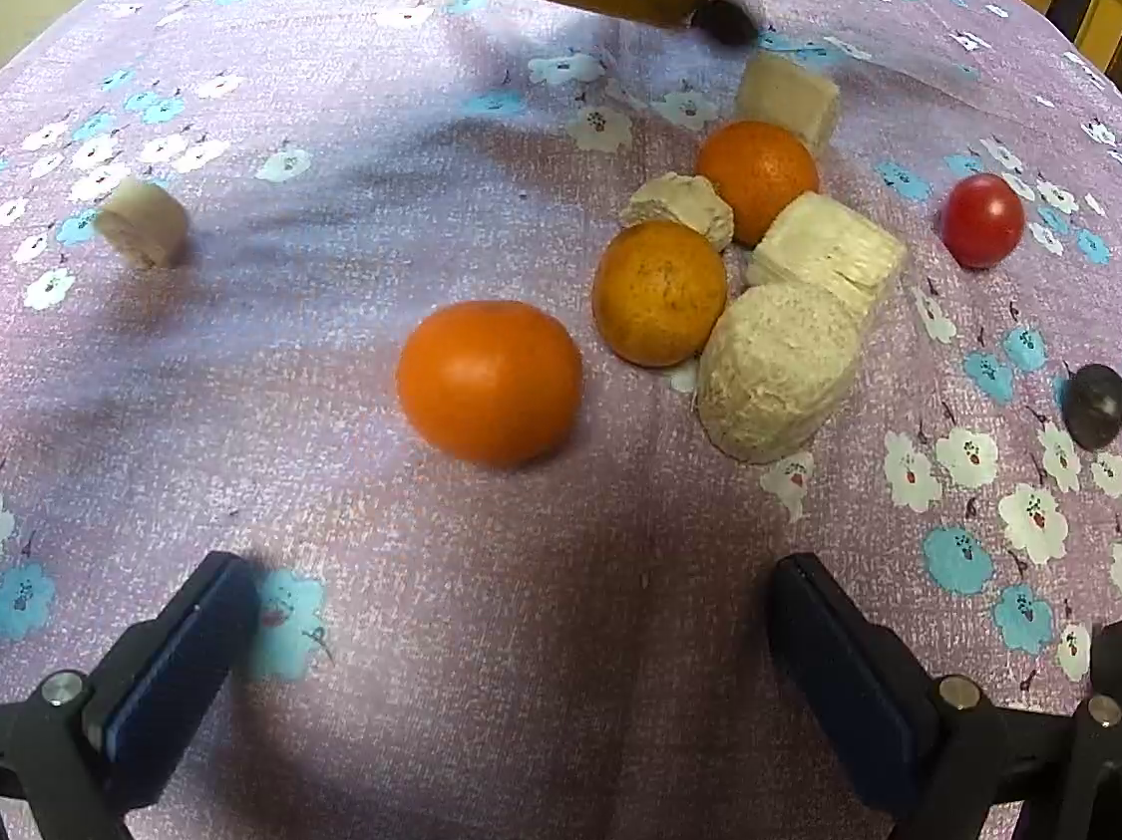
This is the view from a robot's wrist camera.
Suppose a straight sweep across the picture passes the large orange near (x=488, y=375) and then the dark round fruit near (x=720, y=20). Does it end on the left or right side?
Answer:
Right.
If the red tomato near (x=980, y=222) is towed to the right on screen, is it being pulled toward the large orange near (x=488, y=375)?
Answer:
No.
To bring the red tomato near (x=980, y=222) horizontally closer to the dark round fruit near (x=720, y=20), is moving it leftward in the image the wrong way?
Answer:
No.
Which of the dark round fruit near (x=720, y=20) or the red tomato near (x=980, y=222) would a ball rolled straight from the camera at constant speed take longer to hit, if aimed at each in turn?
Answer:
The dark round fruit.
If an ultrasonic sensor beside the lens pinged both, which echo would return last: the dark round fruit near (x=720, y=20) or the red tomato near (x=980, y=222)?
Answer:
The dark round fruit.
